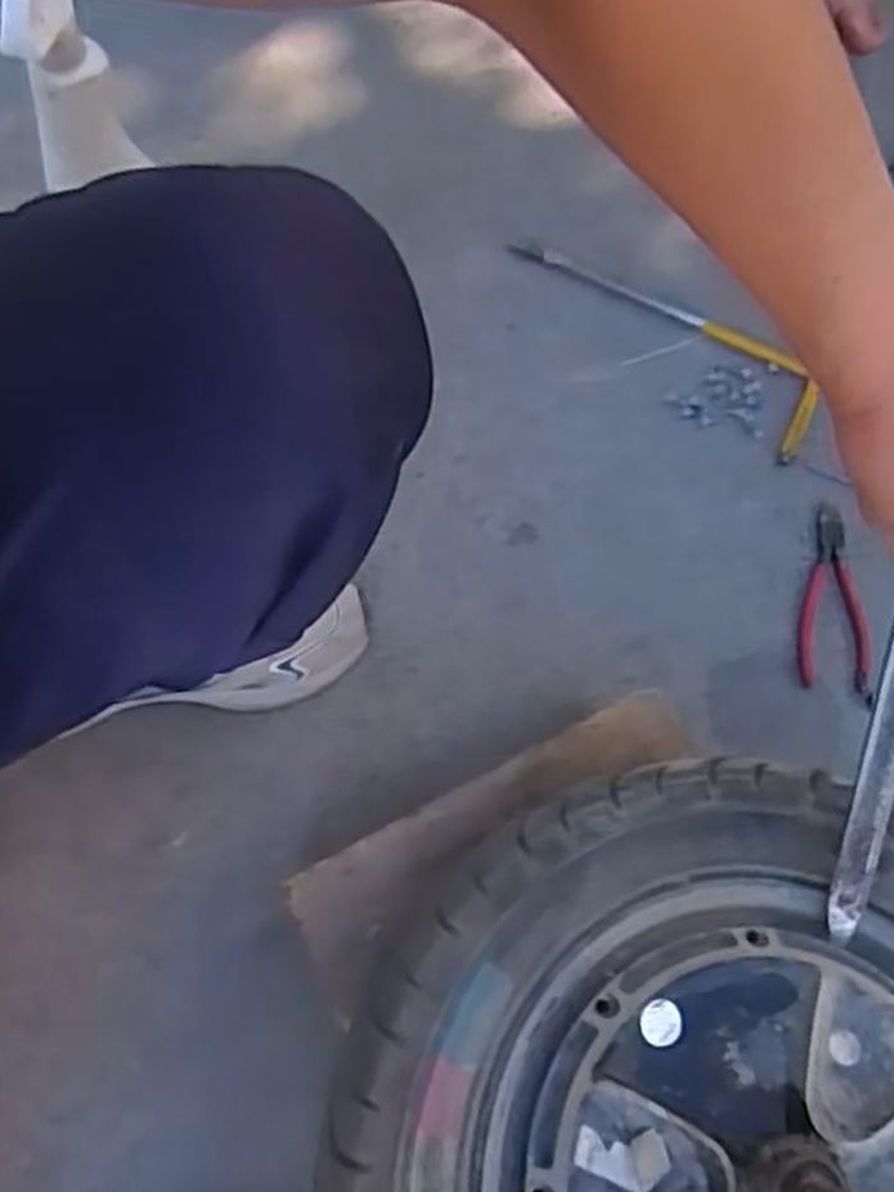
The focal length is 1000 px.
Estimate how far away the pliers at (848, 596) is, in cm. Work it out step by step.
Opposite edges: (824, 504), (865, 703)
Real size across the line of sight ≈ 15.3 cm
Size in the image = sqrt((865 - 824)^2 + (703 - 504)^2) = 203 px
Distance from the camera = focal length * real size / size in the image = 1000 * 15.3 / 203 = 75.4 cm
